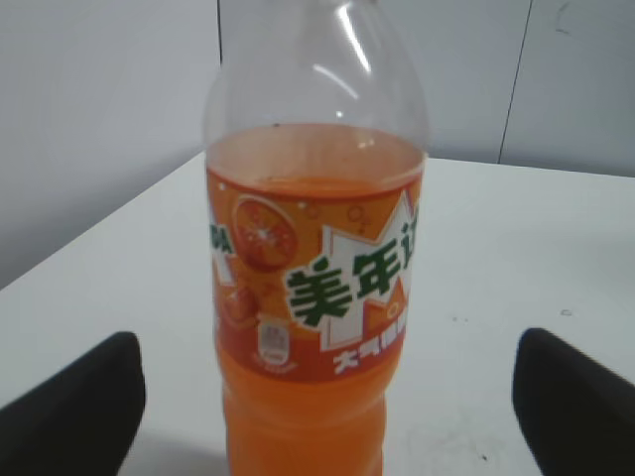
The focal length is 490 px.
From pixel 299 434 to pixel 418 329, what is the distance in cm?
19.3

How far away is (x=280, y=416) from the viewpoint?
0.136 m

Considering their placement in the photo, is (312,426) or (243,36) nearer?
(312,426)

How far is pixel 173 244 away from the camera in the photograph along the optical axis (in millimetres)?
399

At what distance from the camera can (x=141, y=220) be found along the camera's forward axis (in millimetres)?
436

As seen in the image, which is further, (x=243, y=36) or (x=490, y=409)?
(x=243, y=36)

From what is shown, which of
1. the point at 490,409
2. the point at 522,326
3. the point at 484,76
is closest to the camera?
the point at 490,409

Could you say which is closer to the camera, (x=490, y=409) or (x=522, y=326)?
(x=490, y=409)

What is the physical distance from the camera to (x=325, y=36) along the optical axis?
604 mm

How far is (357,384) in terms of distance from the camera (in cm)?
13.3

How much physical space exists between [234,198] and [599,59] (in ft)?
1.913

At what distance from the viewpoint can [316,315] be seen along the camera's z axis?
0.119 metres

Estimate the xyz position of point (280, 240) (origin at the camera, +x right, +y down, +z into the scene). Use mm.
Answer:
(-9, 4, 112)

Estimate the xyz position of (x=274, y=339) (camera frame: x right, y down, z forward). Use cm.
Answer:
(-1.1, 3.0, 12.4)

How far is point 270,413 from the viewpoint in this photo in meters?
0.136

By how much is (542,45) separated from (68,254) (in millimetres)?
534

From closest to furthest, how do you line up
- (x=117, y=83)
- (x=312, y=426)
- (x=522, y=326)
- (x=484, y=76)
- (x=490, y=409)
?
(x=312, y=426)
(x=490, y=409)
(x=522, y=326)
(x=117, y=83)
(x=484, y=76)

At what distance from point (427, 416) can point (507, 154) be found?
1.488 ft

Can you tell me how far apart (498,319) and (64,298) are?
0.952ft

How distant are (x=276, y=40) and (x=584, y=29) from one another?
0.356m

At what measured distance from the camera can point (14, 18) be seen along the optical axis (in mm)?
349

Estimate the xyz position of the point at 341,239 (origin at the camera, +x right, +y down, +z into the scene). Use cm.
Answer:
(0.6, 0.4, 11.2)

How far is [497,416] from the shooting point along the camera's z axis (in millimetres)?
257
